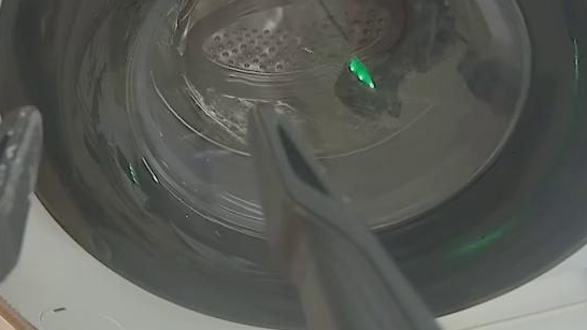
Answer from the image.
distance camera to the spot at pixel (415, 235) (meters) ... 0.532
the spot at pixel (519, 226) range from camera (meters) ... 0.508
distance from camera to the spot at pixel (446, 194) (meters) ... 0.510
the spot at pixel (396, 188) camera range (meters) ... 0.530
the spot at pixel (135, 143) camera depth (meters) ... 0.456
